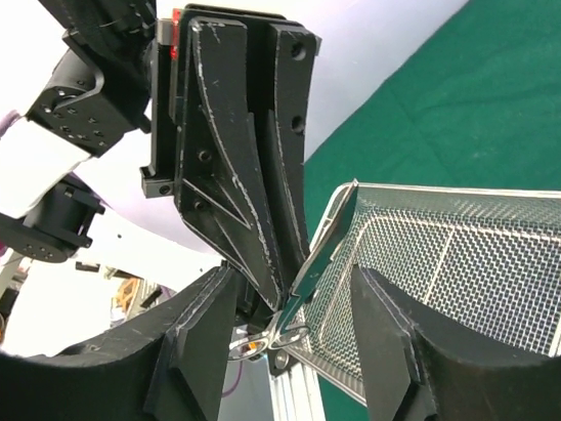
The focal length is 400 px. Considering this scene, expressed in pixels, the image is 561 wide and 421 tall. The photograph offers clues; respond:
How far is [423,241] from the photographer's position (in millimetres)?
518

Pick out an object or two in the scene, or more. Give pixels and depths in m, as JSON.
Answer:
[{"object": "scissors", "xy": [316, 249], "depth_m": 0.146}]

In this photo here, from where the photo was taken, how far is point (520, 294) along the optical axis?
0.393 m

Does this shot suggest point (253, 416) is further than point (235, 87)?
Yes

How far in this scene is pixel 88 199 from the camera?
0.487 m

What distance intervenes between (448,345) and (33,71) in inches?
27.88

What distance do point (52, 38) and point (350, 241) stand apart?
20.71 inches

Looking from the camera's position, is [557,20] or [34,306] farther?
[34,306]

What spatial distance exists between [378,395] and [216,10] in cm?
16.0

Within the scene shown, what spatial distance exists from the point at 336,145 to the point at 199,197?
604 mm

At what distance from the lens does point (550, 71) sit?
1.580 feet

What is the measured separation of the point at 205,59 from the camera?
162mm

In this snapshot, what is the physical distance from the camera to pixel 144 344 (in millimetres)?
74

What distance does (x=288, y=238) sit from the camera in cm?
17.7

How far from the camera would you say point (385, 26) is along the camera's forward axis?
0.703 meters

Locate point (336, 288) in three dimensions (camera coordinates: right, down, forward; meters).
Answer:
(0.084, 0.117, 0.603)

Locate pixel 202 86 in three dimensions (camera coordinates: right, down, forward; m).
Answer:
(-0.032, -0.050, 0.165)

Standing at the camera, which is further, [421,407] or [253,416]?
[253,416]
